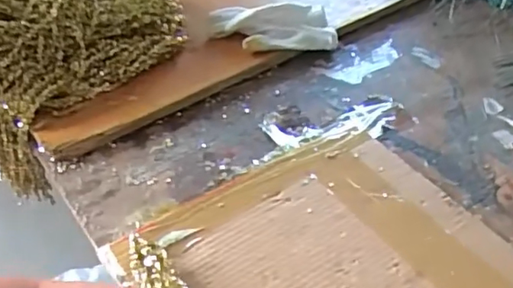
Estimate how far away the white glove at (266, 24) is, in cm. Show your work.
Opposite edges: (210, 33), (335, 30)
Real span ≈ 16.0 cm
Apparent span = √((335 - 210)² + (33 - 30)²) = 125 px
Focal length ≈ 560 px
Depth = focal length × real span / apparent span = 560 × 16.0 / 125 = 71.7 cm
